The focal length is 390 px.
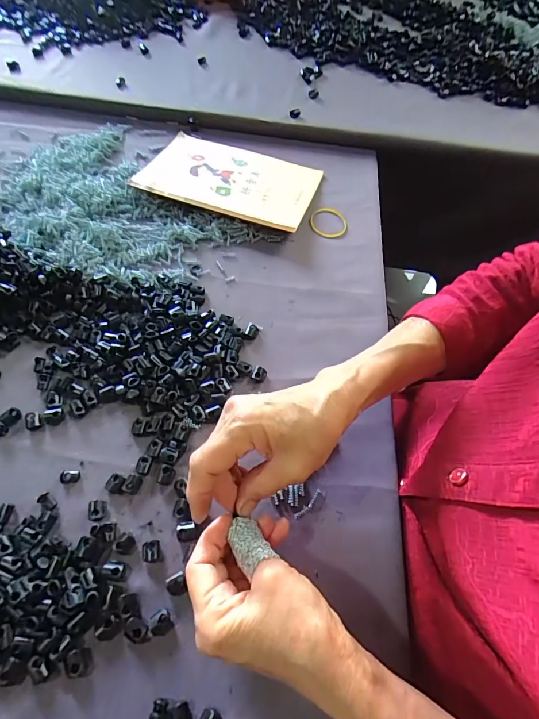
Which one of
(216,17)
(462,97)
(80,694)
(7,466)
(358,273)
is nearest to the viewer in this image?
(80,694)

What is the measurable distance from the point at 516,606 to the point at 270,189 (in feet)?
1.554

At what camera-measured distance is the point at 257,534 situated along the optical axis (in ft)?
0.863

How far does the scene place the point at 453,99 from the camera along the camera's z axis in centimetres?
62.5

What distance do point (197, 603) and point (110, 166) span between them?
0.515 m

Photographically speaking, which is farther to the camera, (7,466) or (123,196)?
(123,196)

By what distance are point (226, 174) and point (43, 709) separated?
533 millimetres

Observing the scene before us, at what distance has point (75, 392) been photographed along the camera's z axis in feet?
1.142

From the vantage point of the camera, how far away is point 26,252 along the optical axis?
408 mm

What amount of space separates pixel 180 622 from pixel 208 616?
75mm

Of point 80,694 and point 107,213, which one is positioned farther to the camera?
point 107,213

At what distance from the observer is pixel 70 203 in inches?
17.19

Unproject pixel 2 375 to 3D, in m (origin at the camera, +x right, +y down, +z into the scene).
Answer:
(-0.242, 0.014, 0.356)

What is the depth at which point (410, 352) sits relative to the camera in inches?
11.45

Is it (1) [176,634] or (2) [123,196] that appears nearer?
(1) [176,634]

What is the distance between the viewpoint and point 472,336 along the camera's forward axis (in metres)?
0.305

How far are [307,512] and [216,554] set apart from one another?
0.087 meters

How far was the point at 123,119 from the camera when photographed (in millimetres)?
565

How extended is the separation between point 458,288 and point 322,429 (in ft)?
0.580

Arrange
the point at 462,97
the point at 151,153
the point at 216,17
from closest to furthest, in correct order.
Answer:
the point at 151,153 < the point at 462,97 < the point at 216,17

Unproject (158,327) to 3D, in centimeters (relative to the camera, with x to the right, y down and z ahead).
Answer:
(-10.7, -3.1, 37.8)

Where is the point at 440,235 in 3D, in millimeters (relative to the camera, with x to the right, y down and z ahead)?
(291, -211, 652)

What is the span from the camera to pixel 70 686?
0.251 meters
